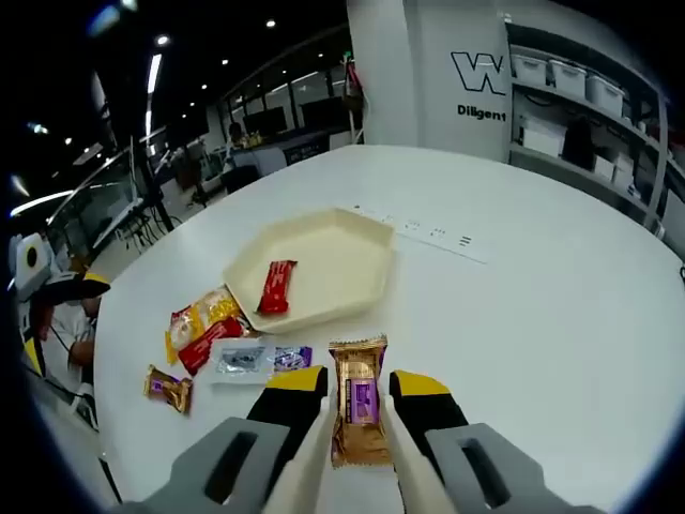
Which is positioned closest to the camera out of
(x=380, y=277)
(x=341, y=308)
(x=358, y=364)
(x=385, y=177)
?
(x=358, y=364)

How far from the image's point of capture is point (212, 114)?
3695 mm

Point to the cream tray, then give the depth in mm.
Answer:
(353, 241), 314 mm

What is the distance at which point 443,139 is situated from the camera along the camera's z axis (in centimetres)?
204.1

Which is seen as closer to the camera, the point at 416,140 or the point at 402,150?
the point at 402,150

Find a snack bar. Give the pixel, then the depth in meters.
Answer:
[359,412], 0.113 meters

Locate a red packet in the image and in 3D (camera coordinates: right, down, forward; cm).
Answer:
(207, 341), at (-16.0, 7.9, 19.7)

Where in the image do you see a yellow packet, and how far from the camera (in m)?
(203, 313), 0.223 m

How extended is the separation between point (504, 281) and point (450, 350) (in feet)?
0.399

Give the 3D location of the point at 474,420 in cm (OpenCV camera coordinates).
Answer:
(9.1, 11.7, 12.7)

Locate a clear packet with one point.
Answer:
[240,360]

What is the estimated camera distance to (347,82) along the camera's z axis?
6.062ft

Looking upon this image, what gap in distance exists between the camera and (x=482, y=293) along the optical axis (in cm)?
22.2

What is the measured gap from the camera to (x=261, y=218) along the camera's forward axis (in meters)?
0.441

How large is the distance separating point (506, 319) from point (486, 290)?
44mm

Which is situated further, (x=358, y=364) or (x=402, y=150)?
(x=402, y=150)

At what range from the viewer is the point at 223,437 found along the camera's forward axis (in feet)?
0.150

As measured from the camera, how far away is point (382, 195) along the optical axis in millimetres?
445

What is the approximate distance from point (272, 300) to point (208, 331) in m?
0.086

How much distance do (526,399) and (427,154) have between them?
79.3 cm

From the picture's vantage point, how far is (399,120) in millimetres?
1983

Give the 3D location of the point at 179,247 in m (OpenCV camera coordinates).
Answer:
(-0.419, -0.047, 0.418)
